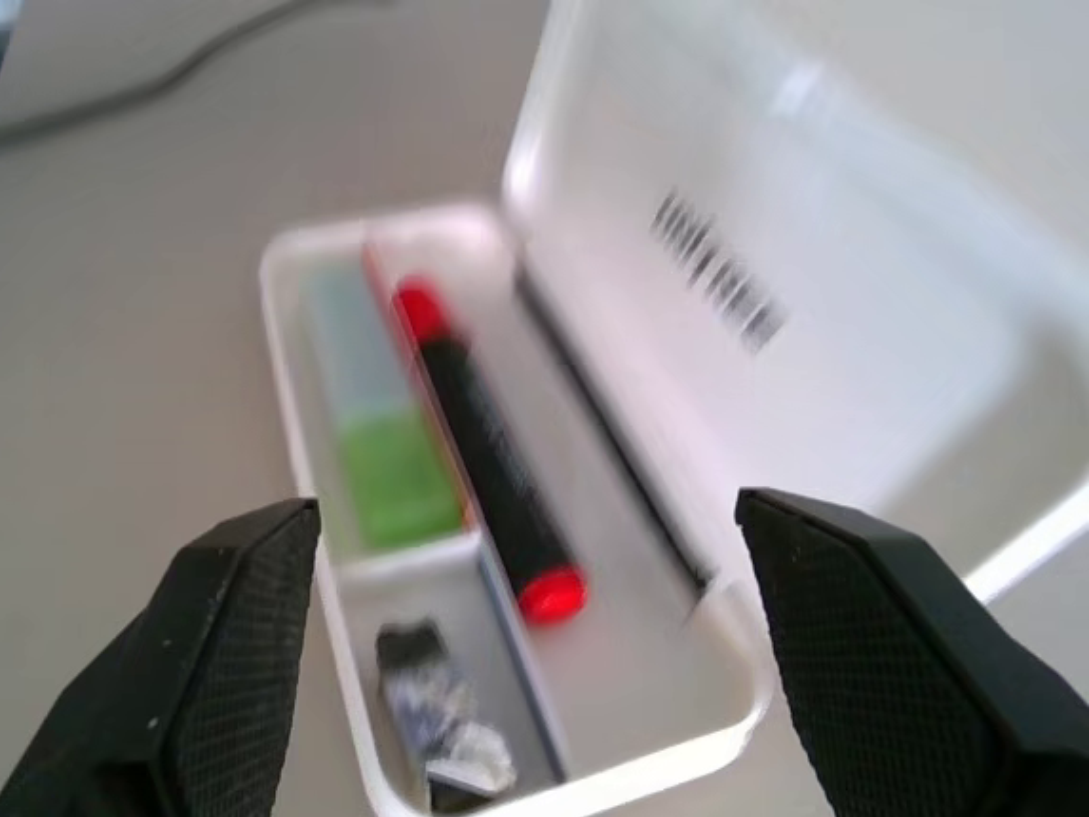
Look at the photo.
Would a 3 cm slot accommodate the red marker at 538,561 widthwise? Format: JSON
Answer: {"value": true}
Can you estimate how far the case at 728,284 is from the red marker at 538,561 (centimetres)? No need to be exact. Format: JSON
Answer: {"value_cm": 8}
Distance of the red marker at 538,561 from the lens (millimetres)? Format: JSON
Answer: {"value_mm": 173}
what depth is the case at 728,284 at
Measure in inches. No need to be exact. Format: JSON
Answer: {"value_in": 7}
